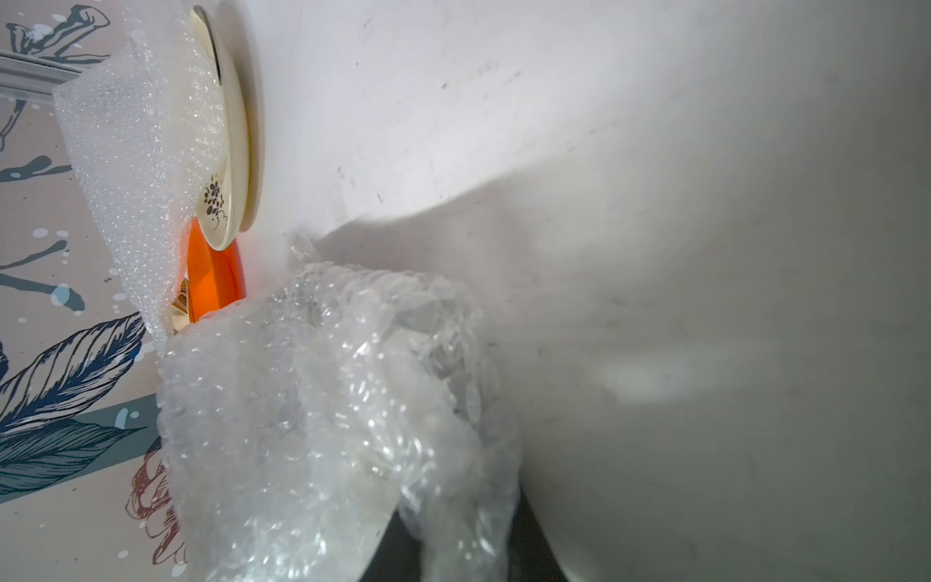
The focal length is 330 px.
Tell me the gap between the fingertips and the bubble wrap @ (156, 112). Give it in cm.
32.7 cm
Say whether the orange plate @ (215, 269) is less than 19 cm from the pincer tips. Write 1 for yes and 0 for no.
0
